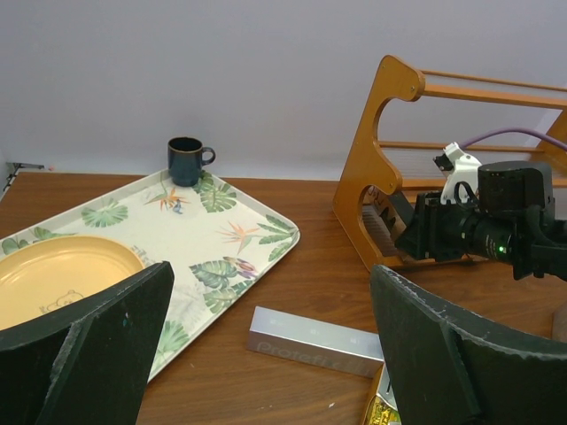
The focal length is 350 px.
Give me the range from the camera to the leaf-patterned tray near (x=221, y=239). 57.7 centimeters
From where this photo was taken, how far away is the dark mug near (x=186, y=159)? 63.1 centimeters
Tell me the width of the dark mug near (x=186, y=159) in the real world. 7.7 centimeters
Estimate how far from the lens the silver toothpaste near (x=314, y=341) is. 42.2 centimeters
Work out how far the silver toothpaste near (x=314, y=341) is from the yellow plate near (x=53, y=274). 35.6 centimeters
